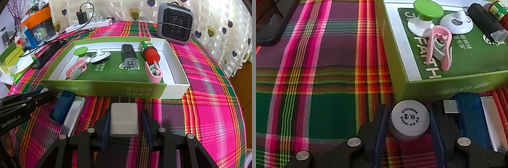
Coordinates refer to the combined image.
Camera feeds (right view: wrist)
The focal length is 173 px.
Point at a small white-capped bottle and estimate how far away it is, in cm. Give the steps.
Location: (409, 119)
Endpoints: (405, 140), (414, 100)
Size in pixels = √((414 - 405)² + (140 - 100)²) = 41 px
Actual size ≈ 2.8 cm
Depth = focal length · actual size / size in pixels = 173 · 2.8 / 41 = 11.8 cm
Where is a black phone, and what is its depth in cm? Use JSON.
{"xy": [267, 16], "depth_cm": 15.1}
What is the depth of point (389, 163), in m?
0.104
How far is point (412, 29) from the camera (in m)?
0.186
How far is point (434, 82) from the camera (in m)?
0.111
